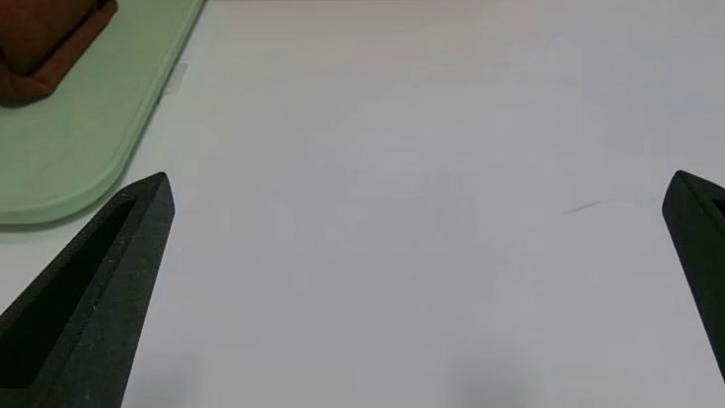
Is pixel (375, 308) farther from the camera than pixel (102, 71)? -> no
What's the z-distance of pixel (105, 167) from the camera? Report lengths in meters. Reply in plain English. -> Judging by eye, pixel (105, 167) is 0.288 metres from the camera.
At what distance from the camera does pixel (456, 186) appear? Report lengths in meters. Reply in plain English. -> The estimated depth of pixel (456, 186) from the camera is 0.277 metres.
